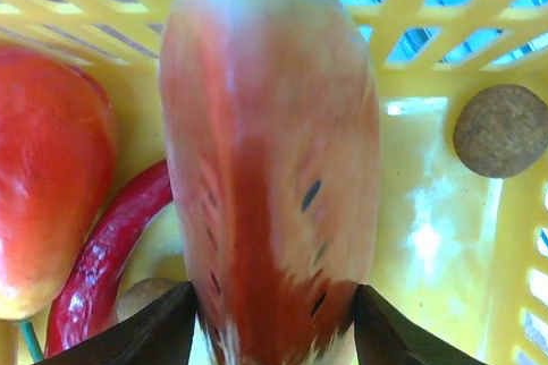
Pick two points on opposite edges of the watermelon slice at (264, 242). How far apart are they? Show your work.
Physical size: about 5.5 cm
Edges: (184, 251), (376, 230)
Size in the image = sqrt((376 - 184)^2 + (251 - 230)^2) = 193 px
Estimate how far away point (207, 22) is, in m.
0.081
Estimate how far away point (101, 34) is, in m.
0.111
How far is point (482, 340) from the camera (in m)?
0.163
